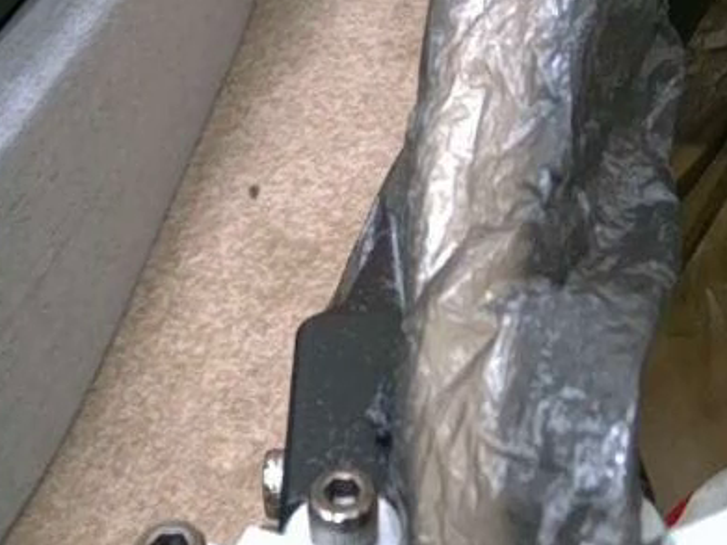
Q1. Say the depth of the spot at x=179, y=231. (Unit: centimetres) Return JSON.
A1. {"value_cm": 68.0}

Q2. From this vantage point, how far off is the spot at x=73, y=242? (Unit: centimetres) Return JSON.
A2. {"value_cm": 53.9}

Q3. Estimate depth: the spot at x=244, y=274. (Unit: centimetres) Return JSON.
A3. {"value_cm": 64.4}

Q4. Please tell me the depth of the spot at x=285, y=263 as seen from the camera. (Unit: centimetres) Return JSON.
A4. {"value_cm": 64.2}

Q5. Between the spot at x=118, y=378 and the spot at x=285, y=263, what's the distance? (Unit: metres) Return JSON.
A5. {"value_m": 0.129}

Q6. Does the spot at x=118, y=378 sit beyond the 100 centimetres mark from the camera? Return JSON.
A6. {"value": false}

